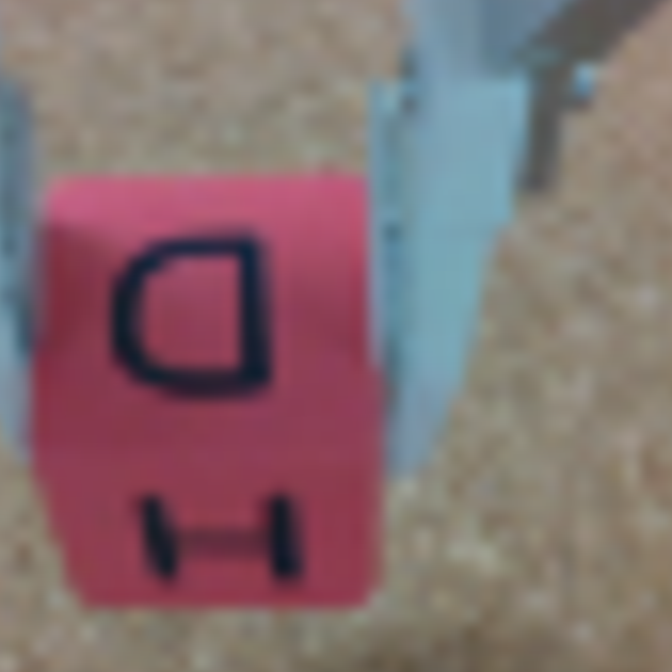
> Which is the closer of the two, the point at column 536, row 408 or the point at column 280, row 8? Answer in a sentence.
The point at column 536, row 408 is closest.
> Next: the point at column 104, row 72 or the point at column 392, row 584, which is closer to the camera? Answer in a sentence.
The point at column 392, row 584 is in front.
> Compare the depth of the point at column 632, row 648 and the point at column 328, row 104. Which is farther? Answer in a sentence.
The point at column 328, row 104, it's more distant.
